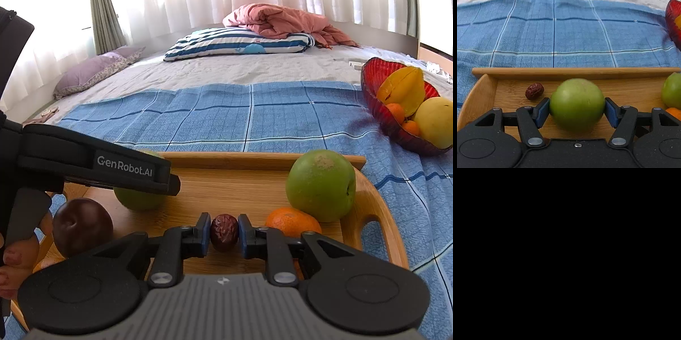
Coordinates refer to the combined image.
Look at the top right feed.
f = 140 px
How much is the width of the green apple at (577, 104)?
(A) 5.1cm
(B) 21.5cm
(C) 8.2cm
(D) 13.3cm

A

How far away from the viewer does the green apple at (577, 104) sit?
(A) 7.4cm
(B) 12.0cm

B

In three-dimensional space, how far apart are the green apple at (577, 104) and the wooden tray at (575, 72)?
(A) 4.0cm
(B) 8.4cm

B

